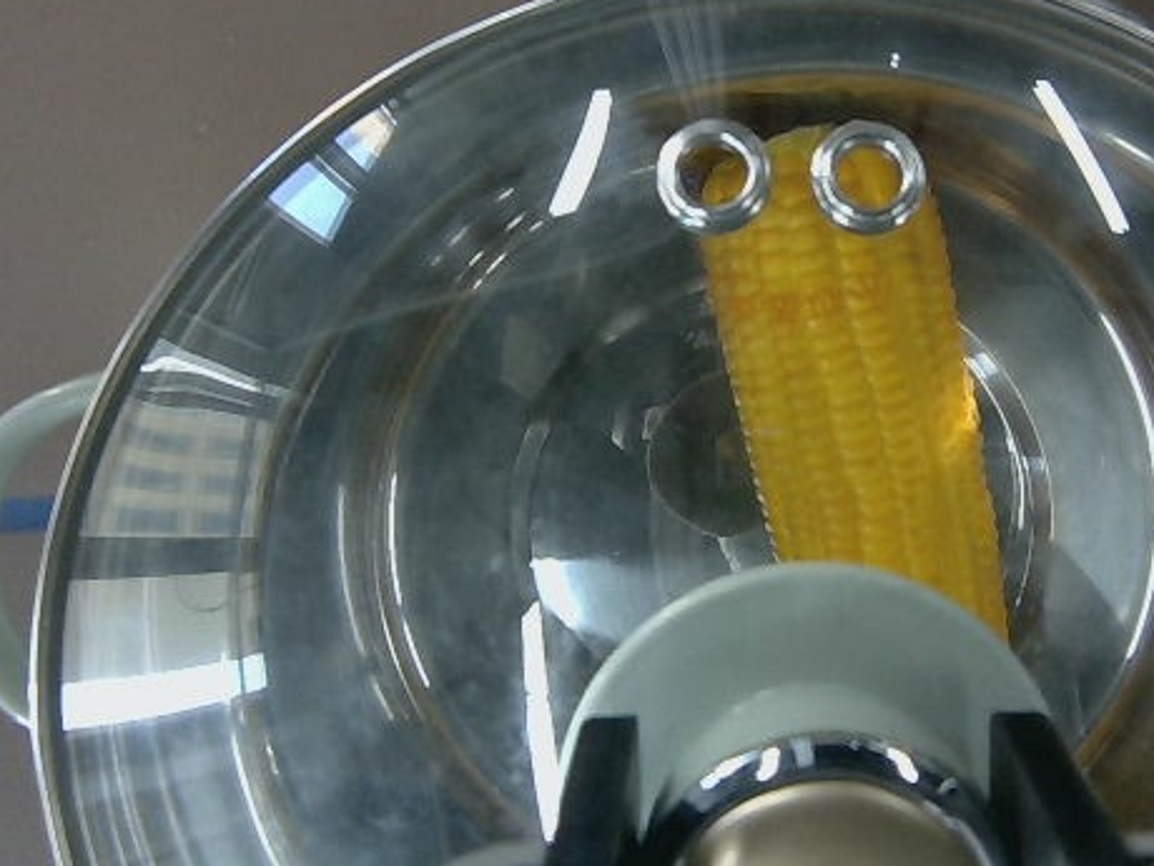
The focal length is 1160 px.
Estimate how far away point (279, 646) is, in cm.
24.0
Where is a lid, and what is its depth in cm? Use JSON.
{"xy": [367, 500], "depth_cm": 26.2}
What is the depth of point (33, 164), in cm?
31.0
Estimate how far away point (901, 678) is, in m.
0.156
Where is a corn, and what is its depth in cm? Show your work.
Pixel: (859, 400)
Opposite edges: (738, 417), (967, 370)
Span in pixels = √((967 − 738)² + (417 − 370)²) = 234 px
Real span ≈ 4.8 cm
Distance from the camera = focal length × real span ÷ span in pixels = 1160 × 4.8 ÷ 234 = 23.8 cm
